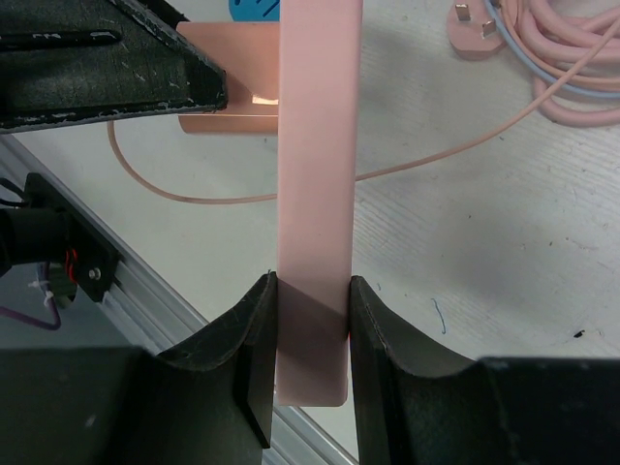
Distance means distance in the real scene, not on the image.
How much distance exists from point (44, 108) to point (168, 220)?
10.43 inches

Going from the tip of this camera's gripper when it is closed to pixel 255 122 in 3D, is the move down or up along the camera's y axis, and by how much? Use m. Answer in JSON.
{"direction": "up", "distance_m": 0.060}

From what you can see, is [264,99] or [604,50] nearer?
[264,99]

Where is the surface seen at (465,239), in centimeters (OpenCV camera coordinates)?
(9.1, 0.1, 23.5)

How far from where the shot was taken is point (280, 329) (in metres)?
0.14

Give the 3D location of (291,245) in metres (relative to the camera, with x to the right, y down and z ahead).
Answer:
(-0.009, 0.002, 0.130)

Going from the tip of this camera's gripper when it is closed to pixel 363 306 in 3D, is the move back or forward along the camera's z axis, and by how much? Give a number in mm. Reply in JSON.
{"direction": "back", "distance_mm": 42}

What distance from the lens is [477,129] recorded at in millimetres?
226

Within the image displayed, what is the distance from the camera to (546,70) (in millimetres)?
199

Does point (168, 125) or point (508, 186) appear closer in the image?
point (508, 186)

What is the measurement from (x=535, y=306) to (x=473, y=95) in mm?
129

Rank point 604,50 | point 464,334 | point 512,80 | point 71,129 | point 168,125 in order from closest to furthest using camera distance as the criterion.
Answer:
point 604,50, point 512,80, point 464,334, point 168,125, point 71,129

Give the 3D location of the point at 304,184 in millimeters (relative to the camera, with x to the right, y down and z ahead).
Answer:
(-4, -18, 125)

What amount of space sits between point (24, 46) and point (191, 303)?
0.937 feet

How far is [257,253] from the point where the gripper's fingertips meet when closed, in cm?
17.7

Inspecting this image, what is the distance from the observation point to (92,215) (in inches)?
17.34

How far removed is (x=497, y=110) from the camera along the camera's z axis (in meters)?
0.22

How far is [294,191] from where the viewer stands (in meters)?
0.13

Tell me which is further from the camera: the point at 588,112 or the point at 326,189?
the point at 588,112

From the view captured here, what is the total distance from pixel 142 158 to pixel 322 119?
32.2 centimetres

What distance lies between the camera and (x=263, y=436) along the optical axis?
0.299ft

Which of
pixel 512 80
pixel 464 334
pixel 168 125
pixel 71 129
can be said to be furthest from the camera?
pixel 71 129

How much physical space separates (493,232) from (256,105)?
16.2cm

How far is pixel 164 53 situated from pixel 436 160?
0.568 feet

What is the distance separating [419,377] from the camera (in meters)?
0.04

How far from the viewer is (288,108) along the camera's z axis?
0.12 meters

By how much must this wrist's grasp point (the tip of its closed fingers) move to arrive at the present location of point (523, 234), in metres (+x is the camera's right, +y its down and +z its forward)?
(0.120, -0.020, 0.069)
